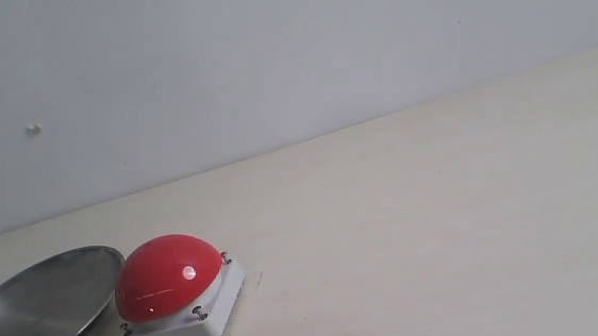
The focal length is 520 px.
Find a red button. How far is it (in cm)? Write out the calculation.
Location: (169, 270)
Opposite edges: (122, 317), (200, 239)
Apparent span = √((200 - 122)² + (317 - 239)²) = 110 px
Real span ≈ 8.8 cm
Distance = focal length × real span / apparent span = 520 × 8.8 / 110 = 41.6 cm
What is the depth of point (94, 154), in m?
0.731
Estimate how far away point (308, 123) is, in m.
0.693
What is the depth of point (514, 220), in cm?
42.4
